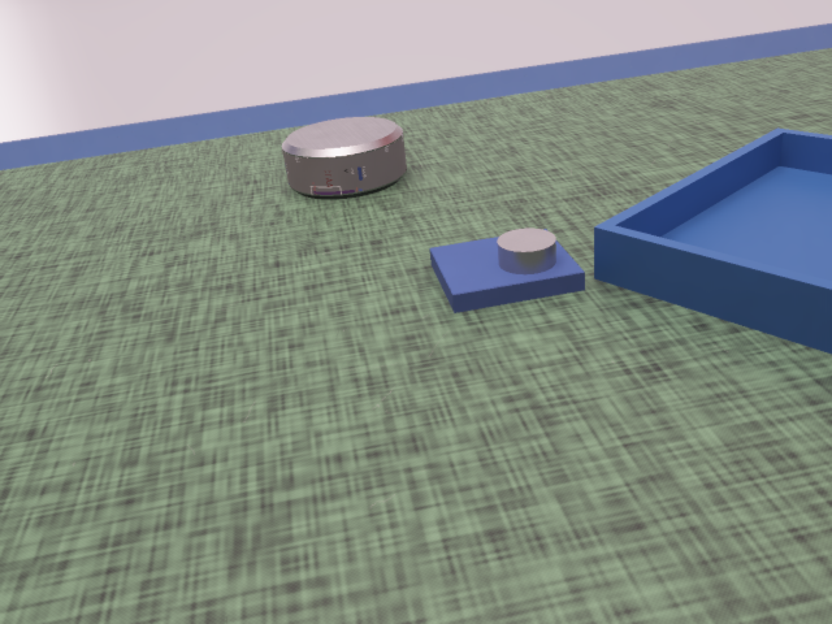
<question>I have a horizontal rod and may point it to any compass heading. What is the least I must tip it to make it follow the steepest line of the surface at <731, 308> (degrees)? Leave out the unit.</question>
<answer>90</answer>
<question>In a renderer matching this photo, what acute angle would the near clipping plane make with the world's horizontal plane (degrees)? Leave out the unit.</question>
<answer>62</answer>
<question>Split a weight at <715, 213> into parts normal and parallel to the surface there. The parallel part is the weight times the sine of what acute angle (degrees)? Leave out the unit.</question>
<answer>1</answer>
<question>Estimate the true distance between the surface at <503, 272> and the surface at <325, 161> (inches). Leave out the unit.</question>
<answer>7</answer>
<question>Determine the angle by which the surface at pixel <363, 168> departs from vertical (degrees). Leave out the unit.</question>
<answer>0</answer>
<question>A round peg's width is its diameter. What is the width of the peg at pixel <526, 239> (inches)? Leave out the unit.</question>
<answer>1</answer>
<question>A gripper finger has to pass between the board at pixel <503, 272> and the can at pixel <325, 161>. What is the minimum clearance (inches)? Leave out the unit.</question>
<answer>5</answer>
